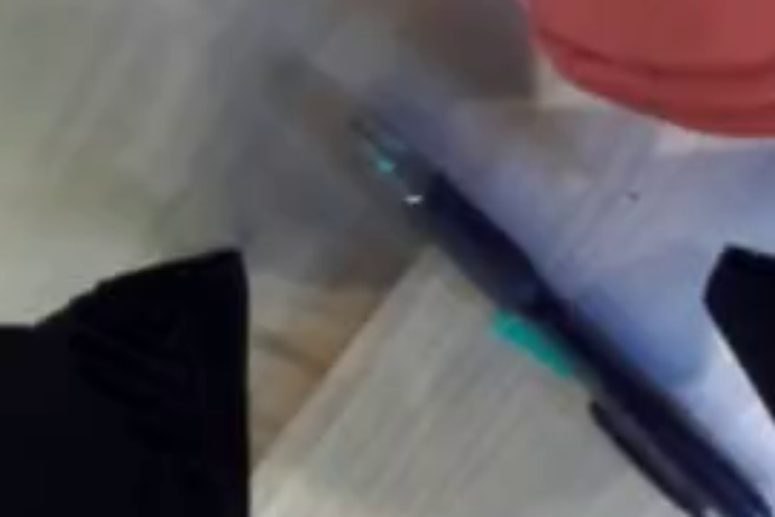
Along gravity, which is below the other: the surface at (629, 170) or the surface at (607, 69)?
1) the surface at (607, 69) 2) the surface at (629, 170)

2)

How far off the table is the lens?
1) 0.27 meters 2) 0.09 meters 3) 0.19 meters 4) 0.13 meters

3)

